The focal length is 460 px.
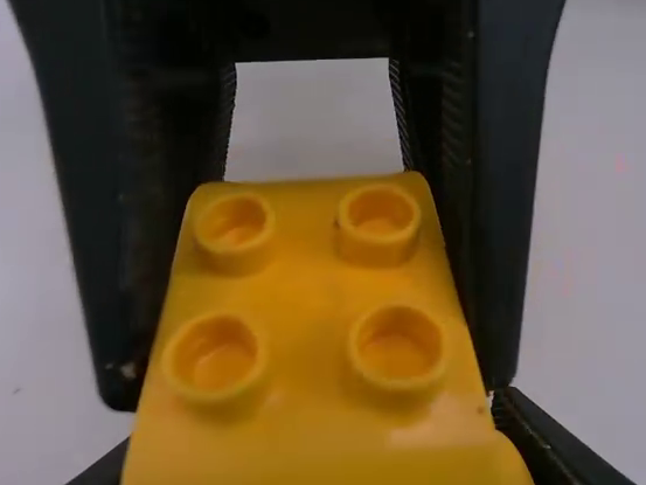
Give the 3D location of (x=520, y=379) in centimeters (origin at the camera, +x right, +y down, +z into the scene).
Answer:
(4.8, 3.3, 10.7)

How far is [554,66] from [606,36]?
0.05m

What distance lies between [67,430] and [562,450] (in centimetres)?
10.2

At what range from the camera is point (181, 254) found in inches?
2.49

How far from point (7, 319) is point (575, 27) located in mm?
278

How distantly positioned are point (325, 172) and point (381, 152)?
0.02 metres

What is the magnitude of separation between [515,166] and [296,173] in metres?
0.12

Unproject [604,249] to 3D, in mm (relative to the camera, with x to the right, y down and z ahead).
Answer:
(85, 2, 133)

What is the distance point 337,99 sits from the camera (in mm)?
193

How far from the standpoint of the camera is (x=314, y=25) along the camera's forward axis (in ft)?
0.34

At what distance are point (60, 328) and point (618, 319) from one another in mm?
149

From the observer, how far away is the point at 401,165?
0.16 m

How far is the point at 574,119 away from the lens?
0.586 ft

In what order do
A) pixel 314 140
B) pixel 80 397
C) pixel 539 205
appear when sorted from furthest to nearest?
1. pixel 314 140
2. pixel 539 205
3. pixel 80 397

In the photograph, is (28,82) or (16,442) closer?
(16,442)

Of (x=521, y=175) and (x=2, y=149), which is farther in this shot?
(x=2, y=149)

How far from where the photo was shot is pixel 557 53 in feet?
0.71

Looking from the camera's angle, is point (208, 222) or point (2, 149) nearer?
point (208, 222)

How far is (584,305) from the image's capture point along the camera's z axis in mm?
121

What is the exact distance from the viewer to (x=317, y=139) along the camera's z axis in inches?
6.87

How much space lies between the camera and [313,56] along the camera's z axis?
11.0 centimetres

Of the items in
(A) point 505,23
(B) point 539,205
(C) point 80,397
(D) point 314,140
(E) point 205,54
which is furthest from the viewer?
(D) point 314,140

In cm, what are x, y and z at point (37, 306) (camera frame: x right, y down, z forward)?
(-7.8, 1.8, 12.8)
